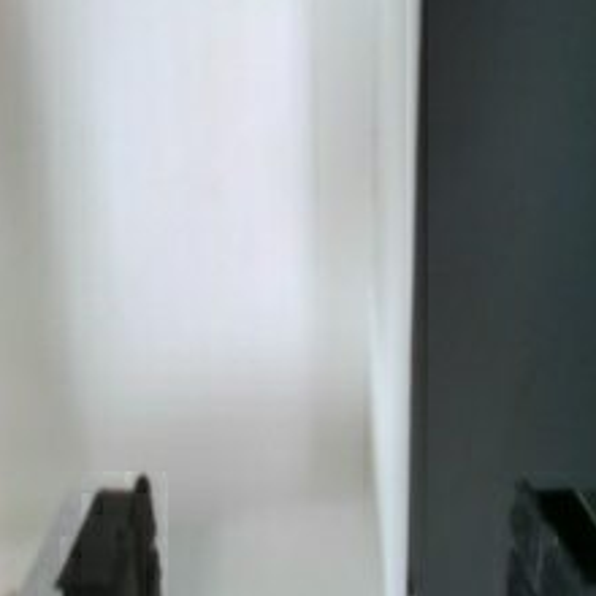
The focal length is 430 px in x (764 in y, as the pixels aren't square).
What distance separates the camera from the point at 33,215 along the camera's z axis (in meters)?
0.203

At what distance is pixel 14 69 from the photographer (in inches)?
7.56

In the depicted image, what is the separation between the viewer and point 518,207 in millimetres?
206

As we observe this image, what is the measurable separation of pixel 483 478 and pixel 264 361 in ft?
0.414

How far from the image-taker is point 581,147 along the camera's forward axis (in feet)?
0.660

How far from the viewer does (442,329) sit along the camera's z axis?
21.8 centimetres

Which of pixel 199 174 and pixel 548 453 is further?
pixel 548 453

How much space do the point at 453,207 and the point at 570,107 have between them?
0.190 ft

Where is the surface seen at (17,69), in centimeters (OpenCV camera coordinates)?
(-12.5, -5.8, 19.2)

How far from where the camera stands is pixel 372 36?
0.618ft

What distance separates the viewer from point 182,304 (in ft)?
0.691

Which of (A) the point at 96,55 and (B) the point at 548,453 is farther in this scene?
(B) the point at 548,453

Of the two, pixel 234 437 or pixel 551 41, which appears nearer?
pixel 551 41

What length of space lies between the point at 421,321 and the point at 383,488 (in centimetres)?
5.8

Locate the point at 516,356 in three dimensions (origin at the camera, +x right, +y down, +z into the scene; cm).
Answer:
(11.3, 1.7, 22.1)

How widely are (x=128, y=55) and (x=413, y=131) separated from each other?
0.422 ft

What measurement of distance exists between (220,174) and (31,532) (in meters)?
0.156

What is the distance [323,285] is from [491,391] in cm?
9.6

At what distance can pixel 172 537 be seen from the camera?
23.7 cm

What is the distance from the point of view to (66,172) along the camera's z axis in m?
0.198

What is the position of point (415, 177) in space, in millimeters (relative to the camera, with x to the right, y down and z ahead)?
(56, -32, 202)
